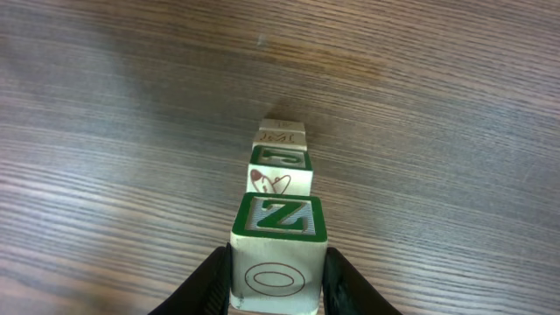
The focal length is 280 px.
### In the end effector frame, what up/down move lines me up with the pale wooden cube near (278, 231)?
12 millimetres up

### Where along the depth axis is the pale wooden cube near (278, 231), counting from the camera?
90 millimetres

